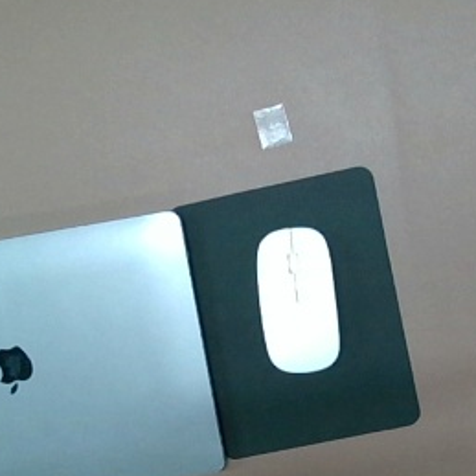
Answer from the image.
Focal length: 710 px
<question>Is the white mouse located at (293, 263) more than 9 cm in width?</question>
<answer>No.</answer>
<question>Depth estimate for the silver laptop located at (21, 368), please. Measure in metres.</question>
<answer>I'd say 0.560 m.</answer>
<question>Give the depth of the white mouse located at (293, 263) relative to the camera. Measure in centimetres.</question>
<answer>Approximately 55.2 cm.</answer>
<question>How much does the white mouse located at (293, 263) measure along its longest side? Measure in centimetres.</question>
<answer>close to 11.3 cm</answer>
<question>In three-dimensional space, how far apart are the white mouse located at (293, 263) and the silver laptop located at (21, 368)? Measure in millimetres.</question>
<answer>That's roughly 230 mm.</answer>
